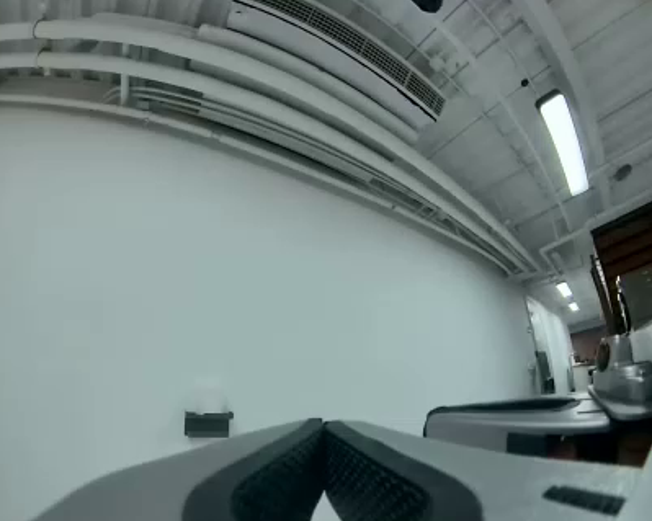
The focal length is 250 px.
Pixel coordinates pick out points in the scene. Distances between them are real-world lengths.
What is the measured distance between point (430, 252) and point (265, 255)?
1.484 metres

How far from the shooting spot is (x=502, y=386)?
1878 mm

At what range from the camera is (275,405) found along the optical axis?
0.883m

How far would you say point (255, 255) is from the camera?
3.873ft

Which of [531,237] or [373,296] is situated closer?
[373,296]

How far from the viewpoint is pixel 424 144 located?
168.0cm

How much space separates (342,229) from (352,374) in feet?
2.950

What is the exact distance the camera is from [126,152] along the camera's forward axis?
3.482ft

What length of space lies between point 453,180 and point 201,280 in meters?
1.838

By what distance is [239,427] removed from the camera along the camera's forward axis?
0.772 metres

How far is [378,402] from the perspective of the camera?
3.712 ft

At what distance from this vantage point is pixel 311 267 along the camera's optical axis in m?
1.322

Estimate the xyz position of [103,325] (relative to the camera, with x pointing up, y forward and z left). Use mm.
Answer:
(-202, 694, 810)

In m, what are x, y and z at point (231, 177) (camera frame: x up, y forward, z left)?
(0.478, 1.336, 0.523)

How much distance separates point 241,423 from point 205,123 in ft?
5.236

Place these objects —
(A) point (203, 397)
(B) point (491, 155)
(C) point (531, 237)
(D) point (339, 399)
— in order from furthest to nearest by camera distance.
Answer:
(C) point (531, 237)
(B) point (491, 155)
(D) point (339, 399)
(A) point (203, 397)

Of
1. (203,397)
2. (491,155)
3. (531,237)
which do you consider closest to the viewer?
(203,397)

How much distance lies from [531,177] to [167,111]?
104.95 inches

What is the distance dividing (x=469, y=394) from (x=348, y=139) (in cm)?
199.2

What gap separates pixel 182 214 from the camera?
42.50 inches

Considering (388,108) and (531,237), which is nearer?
(388,108)

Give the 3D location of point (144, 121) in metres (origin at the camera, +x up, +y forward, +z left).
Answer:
(0.858, 1.208, 1.040)
